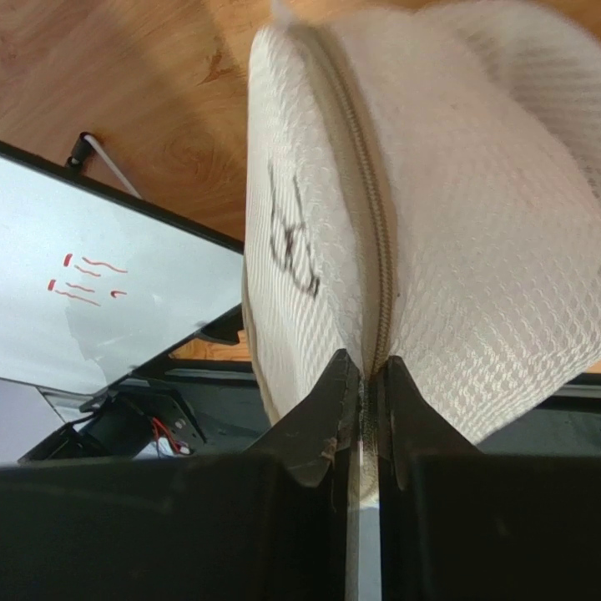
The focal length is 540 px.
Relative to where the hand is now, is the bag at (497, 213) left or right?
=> Right
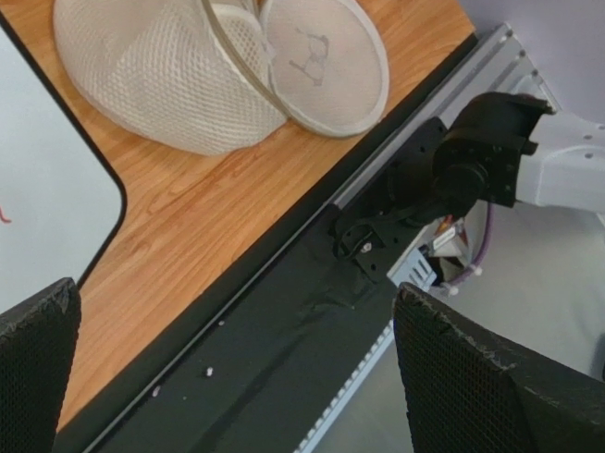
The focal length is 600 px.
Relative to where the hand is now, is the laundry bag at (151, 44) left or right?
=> Left
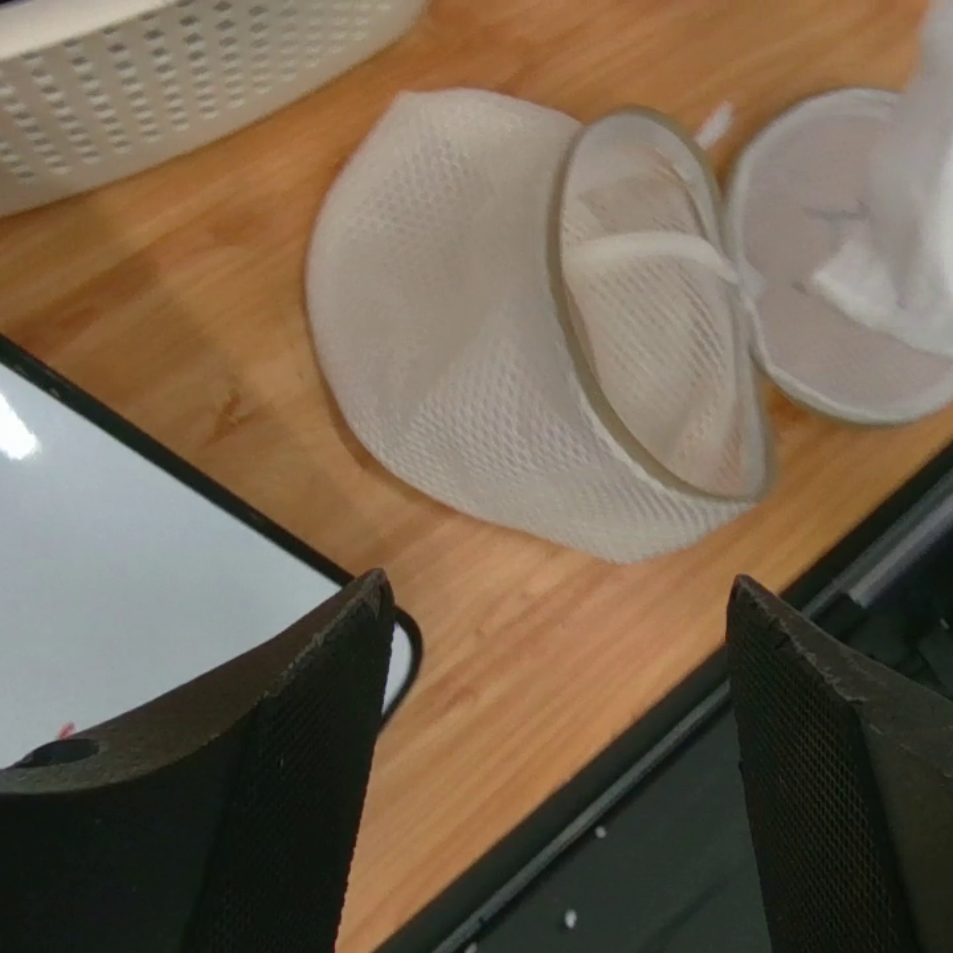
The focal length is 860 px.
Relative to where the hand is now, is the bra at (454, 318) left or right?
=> Left
